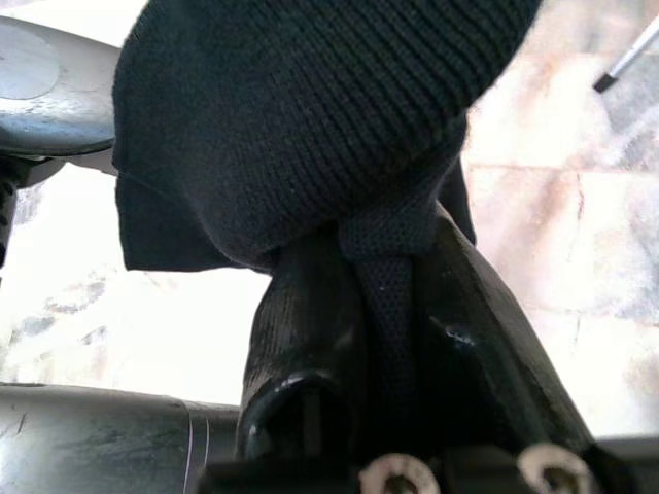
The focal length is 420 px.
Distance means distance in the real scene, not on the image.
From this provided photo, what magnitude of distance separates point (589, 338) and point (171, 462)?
710 millimetres

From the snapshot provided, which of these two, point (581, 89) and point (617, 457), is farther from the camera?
point (581, 89)

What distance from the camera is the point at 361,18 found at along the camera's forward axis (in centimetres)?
5.3

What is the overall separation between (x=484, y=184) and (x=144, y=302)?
0.887m

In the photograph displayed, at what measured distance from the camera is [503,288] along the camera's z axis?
0.062m

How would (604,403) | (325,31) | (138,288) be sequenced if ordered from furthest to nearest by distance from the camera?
(138,288) → (604,403) → (325,31)

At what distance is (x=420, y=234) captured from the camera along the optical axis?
0.061 m

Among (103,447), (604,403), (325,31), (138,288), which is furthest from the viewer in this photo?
(138,288)

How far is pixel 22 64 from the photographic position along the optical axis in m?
0.221

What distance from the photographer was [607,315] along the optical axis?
2.280 ft

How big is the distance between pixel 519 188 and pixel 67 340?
3.913 ft

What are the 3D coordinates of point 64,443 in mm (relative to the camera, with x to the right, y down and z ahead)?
(-125, 95, 195)

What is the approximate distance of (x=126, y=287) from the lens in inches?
44.93

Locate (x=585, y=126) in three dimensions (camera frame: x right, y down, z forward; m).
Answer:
(0.507, -0.227, 0.815)

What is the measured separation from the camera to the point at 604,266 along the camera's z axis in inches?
28.35

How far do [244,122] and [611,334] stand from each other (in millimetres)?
804

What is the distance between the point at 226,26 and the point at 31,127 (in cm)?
20.9

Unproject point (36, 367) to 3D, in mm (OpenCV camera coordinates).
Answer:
(-795, 346, 1124)

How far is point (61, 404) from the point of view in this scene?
20.9 cm

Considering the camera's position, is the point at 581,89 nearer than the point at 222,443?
No

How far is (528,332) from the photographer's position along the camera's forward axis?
0.197 feet

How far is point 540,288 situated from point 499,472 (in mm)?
771

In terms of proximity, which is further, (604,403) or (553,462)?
(604,403)
